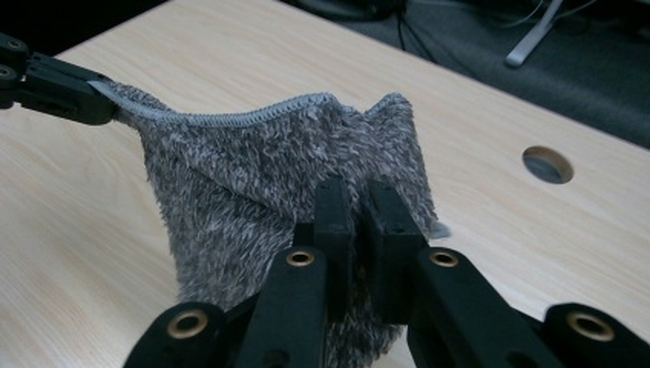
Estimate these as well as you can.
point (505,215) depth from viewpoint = 30.4 cm
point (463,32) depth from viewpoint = 162.6 cm
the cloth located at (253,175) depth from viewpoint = 12.5 cm
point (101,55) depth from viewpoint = 41.9 cm
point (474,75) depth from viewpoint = 142.9 cm
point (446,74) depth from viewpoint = 42.4 cm
